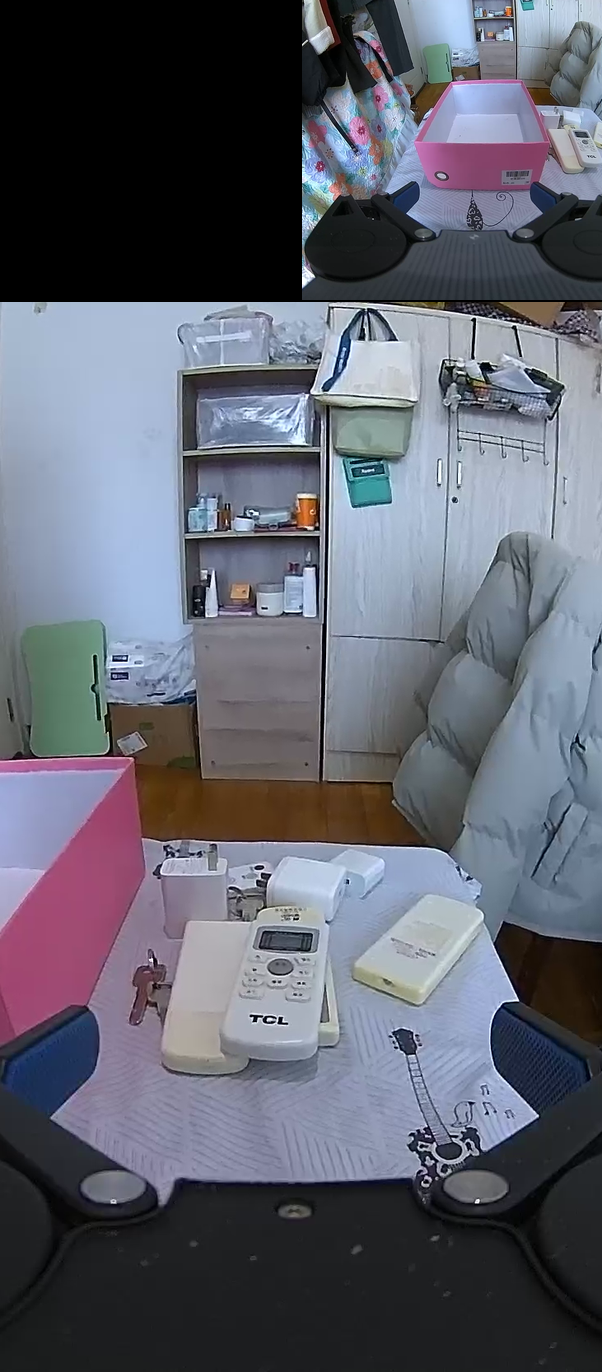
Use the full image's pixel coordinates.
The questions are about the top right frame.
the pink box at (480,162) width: 20.7cm
